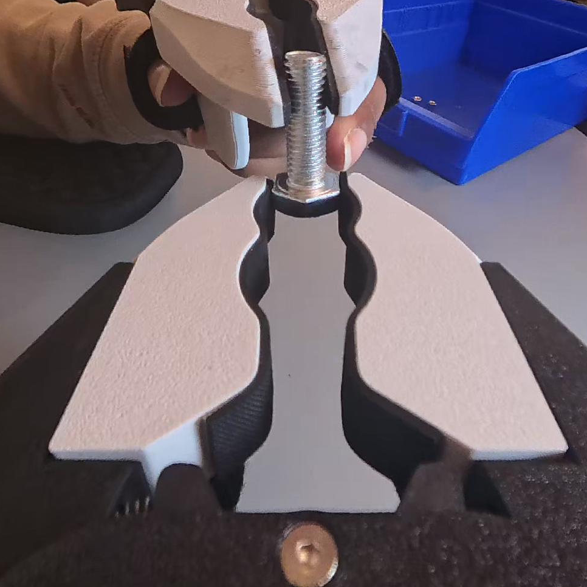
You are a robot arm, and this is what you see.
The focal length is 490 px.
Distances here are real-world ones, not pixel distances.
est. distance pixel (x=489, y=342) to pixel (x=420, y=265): 2.1 centimetres
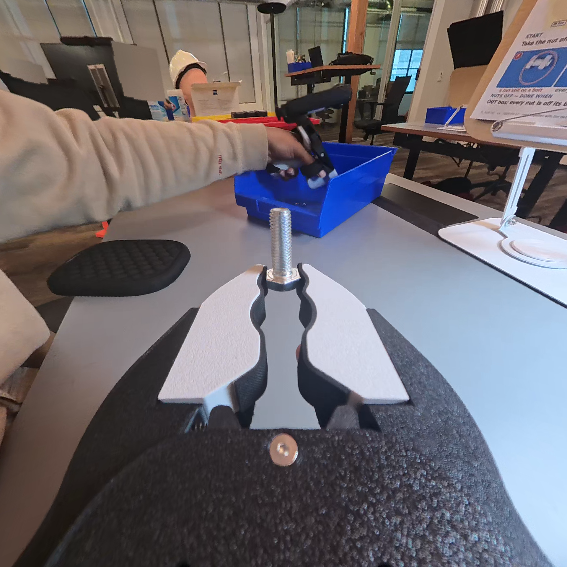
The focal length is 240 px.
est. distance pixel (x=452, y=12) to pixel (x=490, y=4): 47.6 centimetres
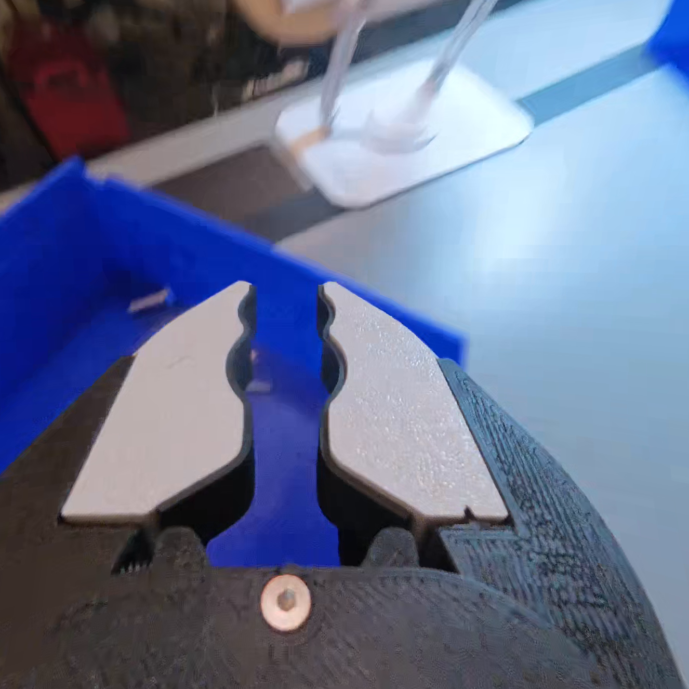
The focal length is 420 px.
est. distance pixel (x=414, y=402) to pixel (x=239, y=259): 19.2 centimetres
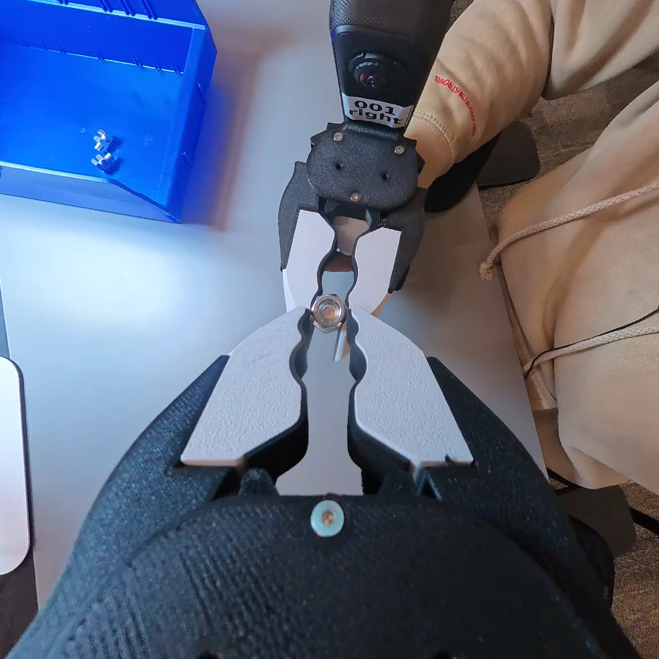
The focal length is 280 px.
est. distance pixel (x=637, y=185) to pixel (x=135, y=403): 49.3 centimetres
